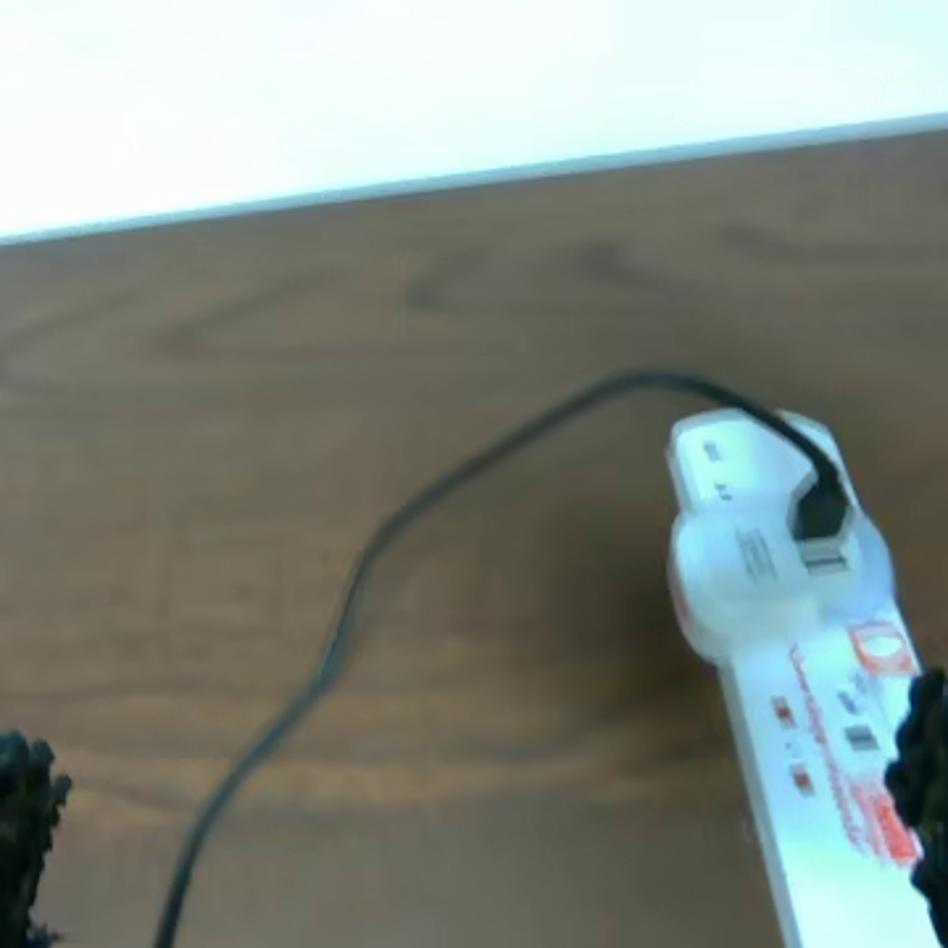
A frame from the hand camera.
[INFO] jaw tip to the white adaptor distance: 0.213 m
